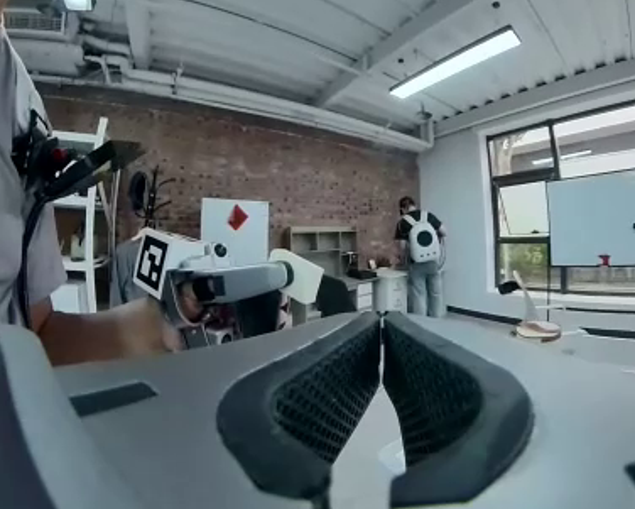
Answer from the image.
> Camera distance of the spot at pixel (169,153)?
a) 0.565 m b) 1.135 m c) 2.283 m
c) 2.283 m
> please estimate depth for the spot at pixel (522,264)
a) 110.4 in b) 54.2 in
a) 110.4 in
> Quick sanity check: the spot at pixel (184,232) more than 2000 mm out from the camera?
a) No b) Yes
b) Yes
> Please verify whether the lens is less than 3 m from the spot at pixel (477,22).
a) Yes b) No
a) Yes
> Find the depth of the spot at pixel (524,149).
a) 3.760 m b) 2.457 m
b) 2.457 m
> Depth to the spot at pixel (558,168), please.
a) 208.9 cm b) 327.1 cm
a) 208.9 cm
